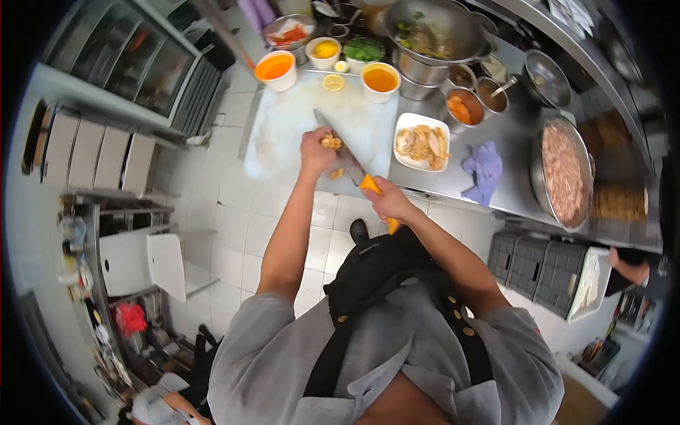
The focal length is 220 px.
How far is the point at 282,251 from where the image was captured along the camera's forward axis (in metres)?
0.385

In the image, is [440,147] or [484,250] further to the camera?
[484,250]

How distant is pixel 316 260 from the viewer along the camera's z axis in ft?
4.555

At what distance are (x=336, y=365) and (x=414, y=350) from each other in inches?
3.36

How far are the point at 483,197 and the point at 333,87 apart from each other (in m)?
0.534

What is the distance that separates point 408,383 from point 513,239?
1.434m

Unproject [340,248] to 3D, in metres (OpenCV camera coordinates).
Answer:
(-0.007, 0.270, 1.419)

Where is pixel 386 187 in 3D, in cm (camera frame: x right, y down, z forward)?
(9.6, -4.2, 46.5)

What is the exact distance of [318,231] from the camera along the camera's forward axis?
4.633ft

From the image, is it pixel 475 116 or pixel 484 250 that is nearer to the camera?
pixel 475 116

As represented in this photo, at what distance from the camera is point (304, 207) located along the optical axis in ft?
1.385

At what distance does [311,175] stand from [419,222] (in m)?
0.233

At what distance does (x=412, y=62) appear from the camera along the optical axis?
0.440m

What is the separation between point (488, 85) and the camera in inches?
20.20

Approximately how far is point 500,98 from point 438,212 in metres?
0.986

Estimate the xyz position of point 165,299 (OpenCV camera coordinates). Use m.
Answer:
(-1.562, 0.827, 1.346)

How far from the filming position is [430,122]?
534 millimetres

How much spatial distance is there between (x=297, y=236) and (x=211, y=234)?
1.380 m

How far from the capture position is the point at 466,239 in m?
1.356

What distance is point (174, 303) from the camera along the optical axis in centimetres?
140.1
